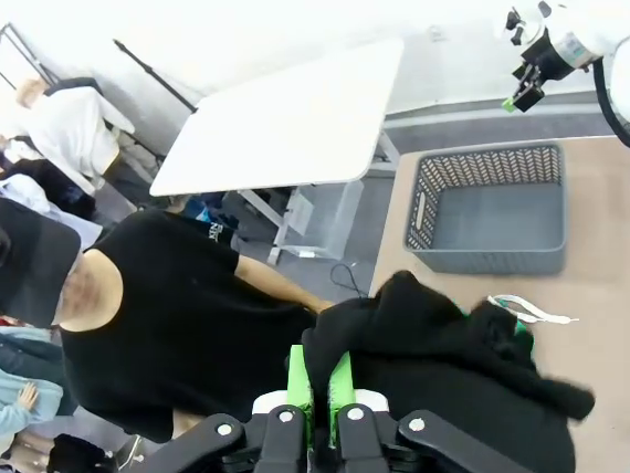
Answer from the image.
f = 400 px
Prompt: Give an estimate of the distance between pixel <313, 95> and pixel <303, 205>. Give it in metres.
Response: 1.05

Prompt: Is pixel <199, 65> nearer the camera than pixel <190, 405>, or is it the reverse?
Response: pixel <190, 405>

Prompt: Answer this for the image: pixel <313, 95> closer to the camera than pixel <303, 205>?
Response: yes

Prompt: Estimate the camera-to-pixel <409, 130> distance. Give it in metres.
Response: 2.28

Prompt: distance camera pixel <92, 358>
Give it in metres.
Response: 0.61

